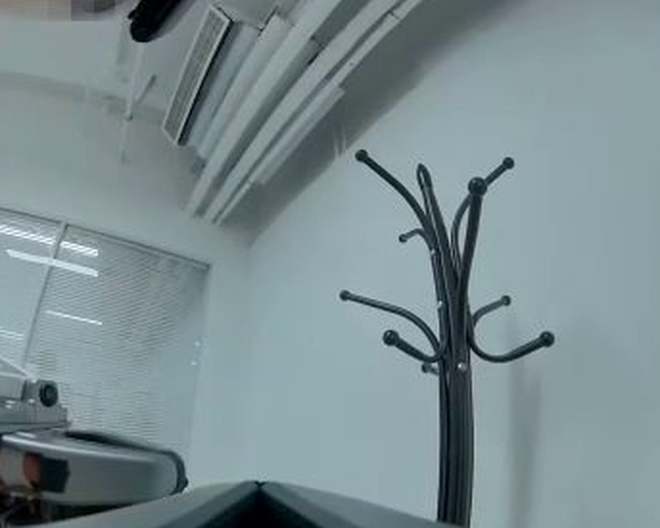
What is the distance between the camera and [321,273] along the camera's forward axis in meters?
1.43

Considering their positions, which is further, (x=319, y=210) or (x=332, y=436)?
(x=319, y=210)

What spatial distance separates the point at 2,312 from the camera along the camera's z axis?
1.01 meters

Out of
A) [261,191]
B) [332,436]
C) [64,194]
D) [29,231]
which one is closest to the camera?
[332,436]

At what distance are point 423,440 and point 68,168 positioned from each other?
264.8 cm

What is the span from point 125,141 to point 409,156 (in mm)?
1872

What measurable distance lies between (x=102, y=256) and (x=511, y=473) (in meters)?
2.24

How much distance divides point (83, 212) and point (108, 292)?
0.64 metres

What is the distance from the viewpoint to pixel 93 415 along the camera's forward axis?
3.675ft

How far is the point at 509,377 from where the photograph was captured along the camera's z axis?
2.198ft

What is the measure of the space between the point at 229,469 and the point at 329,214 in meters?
1.63

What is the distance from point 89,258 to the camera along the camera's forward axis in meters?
1.49

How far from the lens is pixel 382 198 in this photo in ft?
4.21

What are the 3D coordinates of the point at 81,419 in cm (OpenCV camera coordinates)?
(-136.8, 81.0, 106.8)

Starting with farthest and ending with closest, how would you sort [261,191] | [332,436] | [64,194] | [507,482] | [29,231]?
[261,191], [64,194], [29,231], [332,436], [507,482]

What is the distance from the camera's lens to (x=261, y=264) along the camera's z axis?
2.02 m

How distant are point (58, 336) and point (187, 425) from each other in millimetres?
976

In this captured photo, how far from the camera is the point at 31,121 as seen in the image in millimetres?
1561

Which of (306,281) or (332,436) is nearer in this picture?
(332,436)

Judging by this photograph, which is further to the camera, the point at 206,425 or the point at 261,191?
the point at 261,191

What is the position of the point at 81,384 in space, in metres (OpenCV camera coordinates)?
(-1.396, 0.625, 1.154)

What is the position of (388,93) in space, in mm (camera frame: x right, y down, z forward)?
(320, -872, 1488)

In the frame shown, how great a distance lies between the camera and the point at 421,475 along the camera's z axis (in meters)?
0.70
